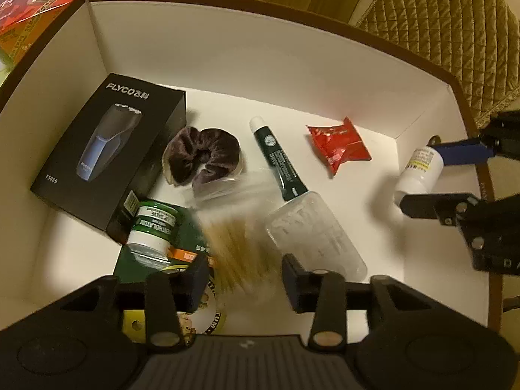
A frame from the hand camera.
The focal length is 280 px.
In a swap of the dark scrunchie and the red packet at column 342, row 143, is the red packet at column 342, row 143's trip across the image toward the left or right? left
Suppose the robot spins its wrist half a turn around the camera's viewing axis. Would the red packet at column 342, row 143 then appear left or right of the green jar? left
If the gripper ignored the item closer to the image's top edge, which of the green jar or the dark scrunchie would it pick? the green jar
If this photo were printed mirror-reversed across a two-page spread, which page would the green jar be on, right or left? right
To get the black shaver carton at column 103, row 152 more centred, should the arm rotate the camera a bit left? yes
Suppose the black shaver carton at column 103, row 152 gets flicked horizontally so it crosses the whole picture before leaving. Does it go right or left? right
